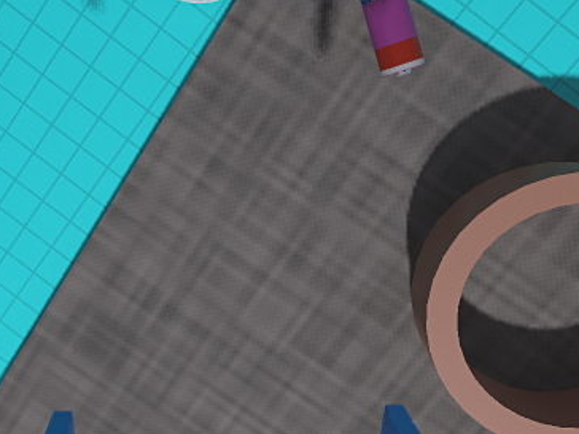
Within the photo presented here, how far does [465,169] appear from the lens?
8.55 inches

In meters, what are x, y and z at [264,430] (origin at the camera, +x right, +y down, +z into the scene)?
(-0.010, 0.085, 0.239)

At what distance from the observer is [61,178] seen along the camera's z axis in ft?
0.721

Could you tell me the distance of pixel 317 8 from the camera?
20.5 cm

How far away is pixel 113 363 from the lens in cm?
23.3

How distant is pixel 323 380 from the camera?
234 millimetres

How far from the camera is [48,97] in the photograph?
8.39 inches

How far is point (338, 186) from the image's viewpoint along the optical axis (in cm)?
21.8

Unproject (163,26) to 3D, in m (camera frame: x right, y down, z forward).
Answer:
(-0.046, -0.069, 0.208)

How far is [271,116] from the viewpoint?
213 mm

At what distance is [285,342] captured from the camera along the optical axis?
23.1cm
